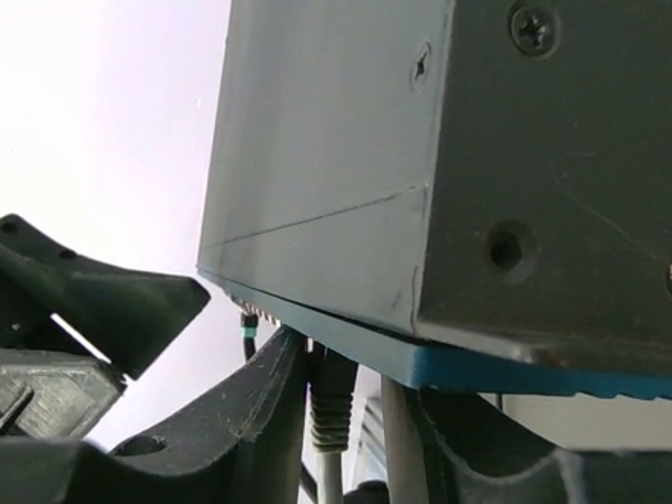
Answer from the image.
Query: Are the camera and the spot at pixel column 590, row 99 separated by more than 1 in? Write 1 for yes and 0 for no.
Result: 1
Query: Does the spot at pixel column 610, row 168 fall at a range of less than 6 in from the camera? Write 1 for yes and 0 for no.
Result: 1
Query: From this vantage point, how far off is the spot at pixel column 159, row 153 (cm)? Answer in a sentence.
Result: The distance between the lens and the spot at pixel column 159, row 153 is 81.2 cm.
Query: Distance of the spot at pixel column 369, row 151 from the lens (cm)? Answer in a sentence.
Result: Measured from the camera, the spot at pixel column 369, row 151 is 8.2 cm away.
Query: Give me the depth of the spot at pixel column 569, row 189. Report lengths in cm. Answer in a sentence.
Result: The spot at pixel column 569, row 189 appears at a camera distance of 6.2 cm.
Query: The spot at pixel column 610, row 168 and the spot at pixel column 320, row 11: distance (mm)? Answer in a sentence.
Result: Measured in 3D, the distance from the spot at pixel column 610, row 168 to the spot at pixel column 320, row 11 is 85 mm.
